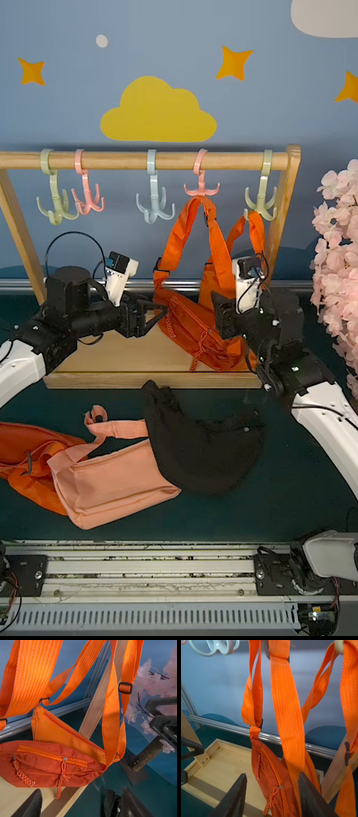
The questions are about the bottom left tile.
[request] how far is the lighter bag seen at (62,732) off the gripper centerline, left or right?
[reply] 6.4 cm to the left
